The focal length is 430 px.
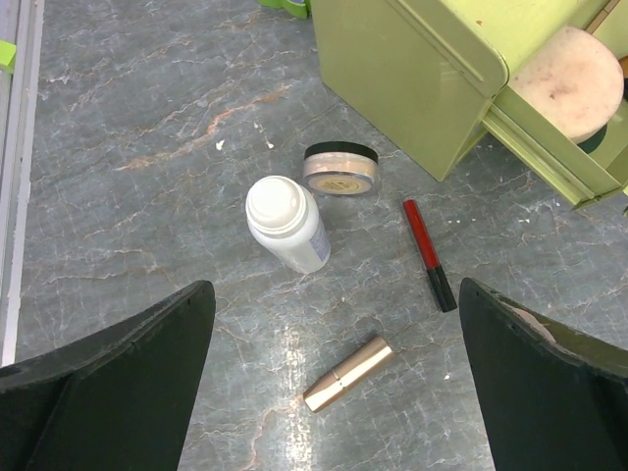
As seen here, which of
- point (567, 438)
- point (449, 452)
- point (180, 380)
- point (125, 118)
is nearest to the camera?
point (567, 438)

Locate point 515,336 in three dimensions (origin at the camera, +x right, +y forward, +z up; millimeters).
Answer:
(48, 99, -24)

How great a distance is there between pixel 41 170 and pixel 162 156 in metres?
0.12

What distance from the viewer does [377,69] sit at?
30.6 cm

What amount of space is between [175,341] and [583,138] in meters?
0.29

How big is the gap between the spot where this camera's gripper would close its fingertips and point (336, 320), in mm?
218

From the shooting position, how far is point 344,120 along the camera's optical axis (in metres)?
0.40

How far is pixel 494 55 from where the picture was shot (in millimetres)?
204

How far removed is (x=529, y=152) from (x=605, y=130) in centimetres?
7.2

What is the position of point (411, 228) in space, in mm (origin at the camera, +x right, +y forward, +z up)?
(85, 364, 6)

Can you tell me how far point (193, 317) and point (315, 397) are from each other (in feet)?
0.77

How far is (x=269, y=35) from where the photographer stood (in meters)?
0.42

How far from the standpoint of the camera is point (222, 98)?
414 mm

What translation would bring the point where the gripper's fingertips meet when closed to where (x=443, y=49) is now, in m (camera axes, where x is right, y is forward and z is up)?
(0.064, 0.082, 0.122)

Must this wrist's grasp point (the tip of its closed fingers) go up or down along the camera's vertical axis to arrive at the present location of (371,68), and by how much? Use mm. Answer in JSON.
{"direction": "up", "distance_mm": 143}

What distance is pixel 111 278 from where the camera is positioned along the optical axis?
0.39 meters

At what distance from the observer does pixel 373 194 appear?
380mm

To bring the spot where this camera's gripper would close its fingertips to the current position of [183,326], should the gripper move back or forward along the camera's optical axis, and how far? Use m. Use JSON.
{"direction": "back", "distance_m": 0.030}

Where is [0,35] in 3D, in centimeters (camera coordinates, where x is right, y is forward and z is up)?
(-35.2, 49.6, 22.5)

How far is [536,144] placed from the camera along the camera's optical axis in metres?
0.27

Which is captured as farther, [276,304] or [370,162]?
[276,304]

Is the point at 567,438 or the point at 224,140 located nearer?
the point at 567,438

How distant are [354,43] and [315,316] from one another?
0.712 ft

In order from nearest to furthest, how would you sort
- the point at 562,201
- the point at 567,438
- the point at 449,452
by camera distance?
the point at 567,438 < the point at 449,452 < the point at 562,201

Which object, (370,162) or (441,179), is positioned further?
(441,179)

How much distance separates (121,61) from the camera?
0.43 meters

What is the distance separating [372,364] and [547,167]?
0.19 meters
